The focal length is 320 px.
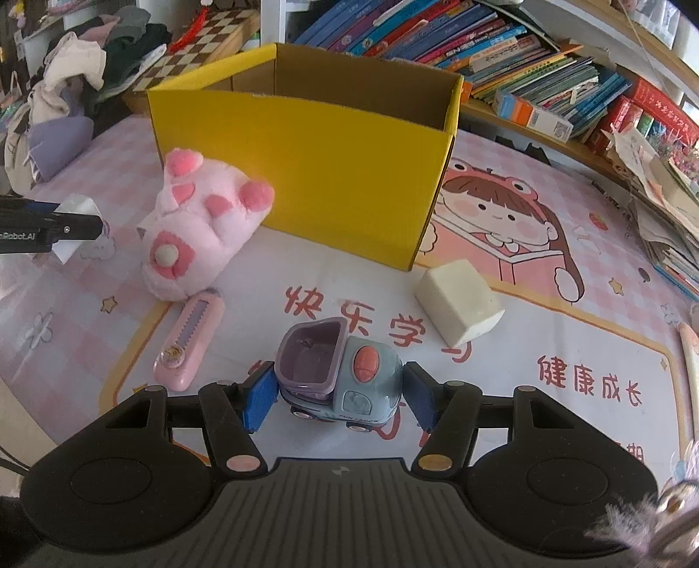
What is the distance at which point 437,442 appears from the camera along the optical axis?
64mm

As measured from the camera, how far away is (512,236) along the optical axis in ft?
0.99

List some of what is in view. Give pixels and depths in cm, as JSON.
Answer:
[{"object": "cartoon desk mat", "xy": [546, 271], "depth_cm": 27.6}]

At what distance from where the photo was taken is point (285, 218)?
255mm

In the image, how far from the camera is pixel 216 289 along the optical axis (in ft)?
0.69

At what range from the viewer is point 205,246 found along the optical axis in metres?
0.19

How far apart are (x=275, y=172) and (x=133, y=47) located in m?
0.57

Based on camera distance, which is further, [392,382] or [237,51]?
[237,51]

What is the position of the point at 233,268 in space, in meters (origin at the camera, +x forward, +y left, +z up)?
(0.242, 0.080, 0.017)

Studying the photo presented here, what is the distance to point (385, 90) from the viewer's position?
33.1cm

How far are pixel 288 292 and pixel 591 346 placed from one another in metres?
0.27

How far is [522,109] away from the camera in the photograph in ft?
1.38

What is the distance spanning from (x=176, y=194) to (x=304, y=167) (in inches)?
3.45

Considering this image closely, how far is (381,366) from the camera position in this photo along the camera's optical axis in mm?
131

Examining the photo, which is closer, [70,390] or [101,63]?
[70,390]

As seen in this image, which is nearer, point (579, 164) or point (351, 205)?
point (351, 205)

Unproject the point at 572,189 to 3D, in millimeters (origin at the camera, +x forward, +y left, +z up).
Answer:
(403, -373, 161)

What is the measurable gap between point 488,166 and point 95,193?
0.51 meters
